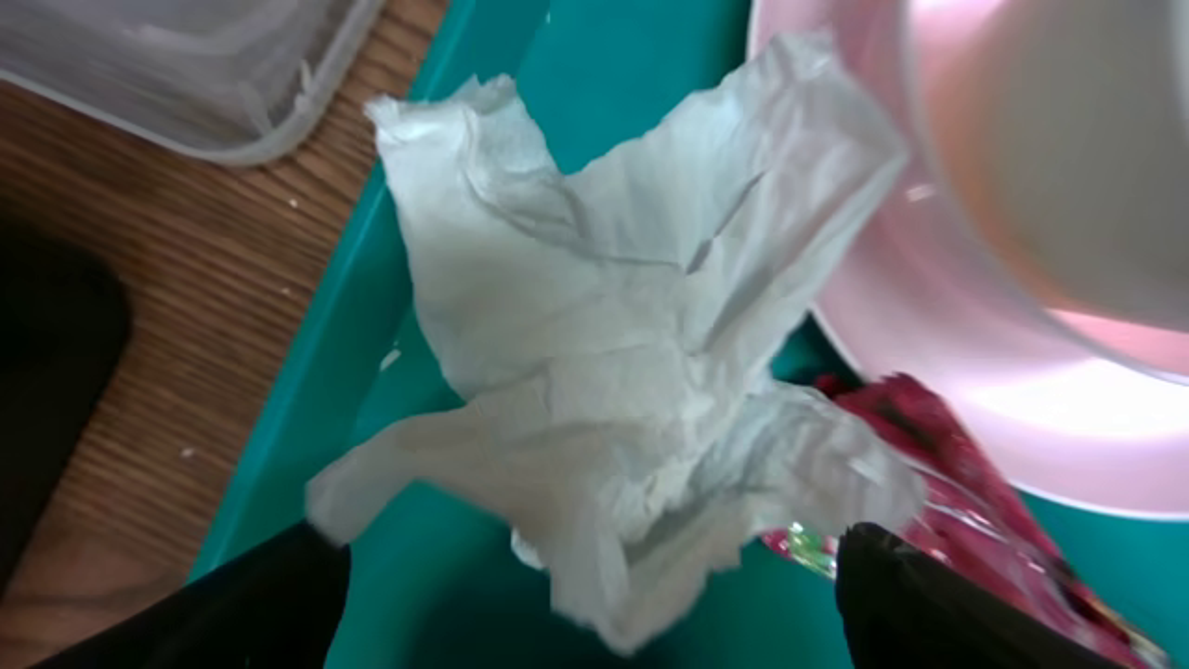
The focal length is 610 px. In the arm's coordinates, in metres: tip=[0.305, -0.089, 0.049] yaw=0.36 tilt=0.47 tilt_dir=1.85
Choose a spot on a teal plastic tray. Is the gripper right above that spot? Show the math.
Teal plastic tray: at (608, 58)
Where the gripper would land: (588, 535)
Error right in the image ≈ 0.005 m
Error up in the image ≈ 0.102 m
Image right, in the arm's axes = (cos(yaw), sin(yaw)) = (cos(0.36), sin(0.36)) = (0.936, 0.352)
Image up, in the arm's axes = (-sin(yaw), cos(yaw)) = (-0.352, 0.936)
Move = error right × image right + error up × image up = 0.005 × (0.936, 0.352) + 0.102 × (-0.352, 0.936) = (-0.031, 0.097) m
Target = tip + move = (0.305, -0.089) + (-0.031, 0.097) = (0.274, 0.008) m
Length of the move = √((-0.031)² + 0.097²) = 0.102 m
Lined up (within 0.02 m)? 0.102 ≥ 0.02, so no
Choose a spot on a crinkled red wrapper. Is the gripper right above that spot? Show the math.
Crinkled red wrapper: at (976, 530)
Where the gripper would land: (588, 535)
Error right in the image ≈ 0.079 m
Error up in the image ≈ -0.004 m
Image right, in the arm's axes = (cos(yaw), sin(yaw)) = (cos(0.36), sin(0.36)) = (0.936, 0.352)
Image up, in the arm's axes = (-sin(yaw), cos(yaw)) = (-0.352, 0.936)
Move = error right × image right + error up × image up = 0.079 × (0.936, 0.352) + (-0.004) × (-0.352, 0.936) = (0.075, 0.024) m
Target = tip + move = (0.305, -0.089) + (0.075, 0.024) = (0.380, -0.065) m
Length of the move = √(0.075² + 0.024²) = 0.079 m
Lined up (within 0.02 m)? 0.079 ≥ 0.02, so no
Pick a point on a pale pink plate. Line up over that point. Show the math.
Pale pink plate: at (1074, 419)
Where the gripper would land: (588, 535)
Error right in the image ≈ 0.113 m
Error up in the image ≈ 0.017 m
Image right, in the arm's axes = (cos(yaw), sin(yaw)) = (cos(0.36), sin(0.36)) = (0.936, 0.352)
Image up, in the arm's axes = (-sin(yaw), cos(yaw)) = (-0.352, 0.936)
Move = error right × image right + error up × image up = 0.113 × (0.936, 0.352) + 0.017 × (-0.352, 0.936) = (0.100, 0.056) m
Target = tip + move = (0.305, -0.089) + (0.100, 0.056) = (0.405, -0.033) m
Length of the move = √(0.100² + 0.056²) = 0.115 m
Lined up to begin with (within 0.02 m)? 0.115 ≥ 0.02, so no
